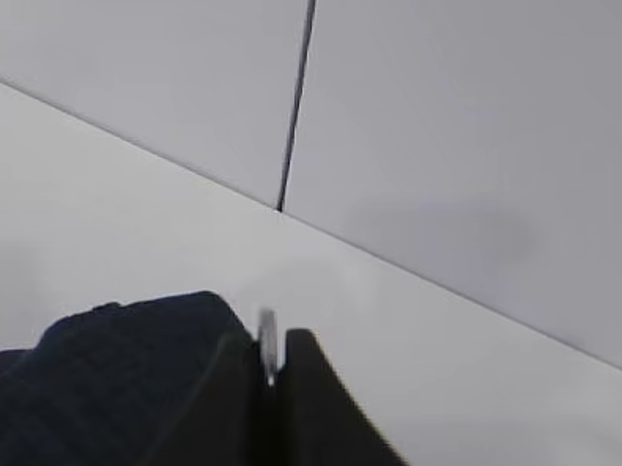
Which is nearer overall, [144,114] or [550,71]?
[550,71]

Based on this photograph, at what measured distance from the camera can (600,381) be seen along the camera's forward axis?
42.0cm

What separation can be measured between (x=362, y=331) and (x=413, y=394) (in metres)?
0.044

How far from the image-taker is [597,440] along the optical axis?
39.6 centimetres

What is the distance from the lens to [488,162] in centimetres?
38.1

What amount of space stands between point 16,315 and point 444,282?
0.778 ft

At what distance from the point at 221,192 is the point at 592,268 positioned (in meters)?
0.221

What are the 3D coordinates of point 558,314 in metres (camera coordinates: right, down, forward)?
(0.132, 0.043, 0.422)

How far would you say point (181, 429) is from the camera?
0.088m

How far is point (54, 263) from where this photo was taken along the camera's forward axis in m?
0.430

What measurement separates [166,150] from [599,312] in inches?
10.75

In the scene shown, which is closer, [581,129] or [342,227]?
[581,129]

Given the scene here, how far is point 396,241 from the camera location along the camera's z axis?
446 mm

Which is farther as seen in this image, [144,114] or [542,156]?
[144,114]

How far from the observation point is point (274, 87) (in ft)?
1.363

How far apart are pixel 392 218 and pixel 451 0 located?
0.446 feet

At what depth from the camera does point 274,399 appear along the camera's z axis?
0.104 metres

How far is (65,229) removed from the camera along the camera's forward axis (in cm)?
44.9

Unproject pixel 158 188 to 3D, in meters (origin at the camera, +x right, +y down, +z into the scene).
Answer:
(-0.096, -0.028, 0.481)

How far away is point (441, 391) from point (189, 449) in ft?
1.102

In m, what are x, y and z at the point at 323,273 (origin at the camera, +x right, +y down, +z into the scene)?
(0.007, 0.023, 0.449)
